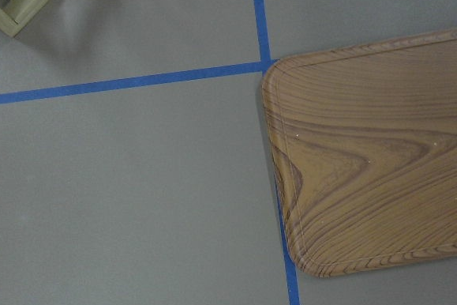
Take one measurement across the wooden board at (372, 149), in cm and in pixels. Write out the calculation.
Physical span ≈ 21.0 cm
Endpoints: (356, 47), (392, 266)
Apparent span = √((392 − 356)² + (266 − 47)²) = 222 px
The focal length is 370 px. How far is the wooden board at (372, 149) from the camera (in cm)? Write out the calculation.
Depth = focal length × physical span ÷ apparent span = 370 × 21.0 ÷ 222 = 35.0 cm
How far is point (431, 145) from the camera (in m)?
0.345
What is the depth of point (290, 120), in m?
0.351
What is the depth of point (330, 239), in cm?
34.7
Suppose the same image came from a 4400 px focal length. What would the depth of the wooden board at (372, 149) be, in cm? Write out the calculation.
Depth = focal length × physical span ÷ apparent span = 4400 × 21.0 ÷ 222 = 416.2 cm
